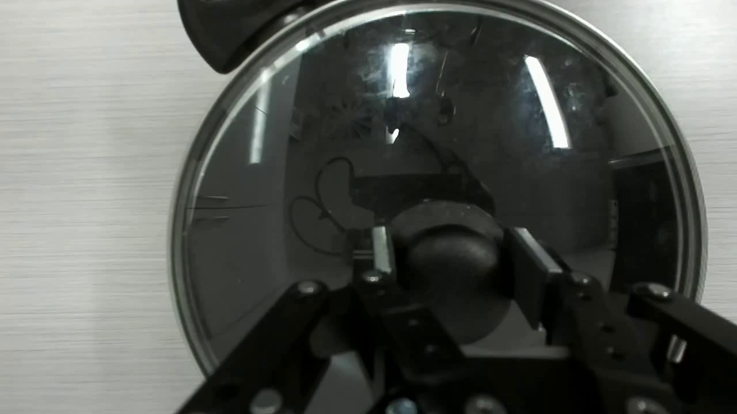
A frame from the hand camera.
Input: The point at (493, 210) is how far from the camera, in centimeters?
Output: 19cm
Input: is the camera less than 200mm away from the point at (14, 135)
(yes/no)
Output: no
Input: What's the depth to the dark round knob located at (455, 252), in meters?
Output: 0.15m
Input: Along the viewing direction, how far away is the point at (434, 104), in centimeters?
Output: 19cm
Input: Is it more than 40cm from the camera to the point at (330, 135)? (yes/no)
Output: no
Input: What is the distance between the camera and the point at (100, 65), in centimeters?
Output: 31cm
